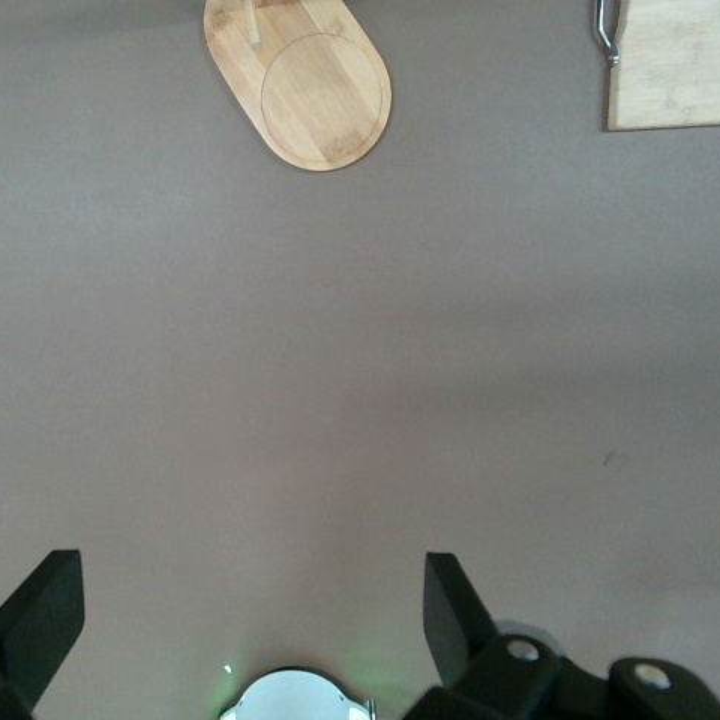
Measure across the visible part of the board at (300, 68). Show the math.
True span ≈ 13.9 cm
Edges: (240, 105), (363, 31)
Span in the image = √((363 - 240)² + (105 - 31)²) = 144 px
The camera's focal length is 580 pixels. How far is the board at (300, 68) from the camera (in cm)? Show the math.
Depth = focal length · true span / span in the image = 580 · 13.9 / 144 = 56.0 cm
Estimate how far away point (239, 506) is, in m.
0.682
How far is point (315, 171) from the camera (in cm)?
59.9
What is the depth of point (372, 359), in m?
0.639
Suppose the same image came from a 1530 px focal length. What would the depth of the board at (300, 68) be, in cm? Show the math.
Depth = focal length · true span / span in the image = 1530 · 13.9 / 144 = 147.7 cm
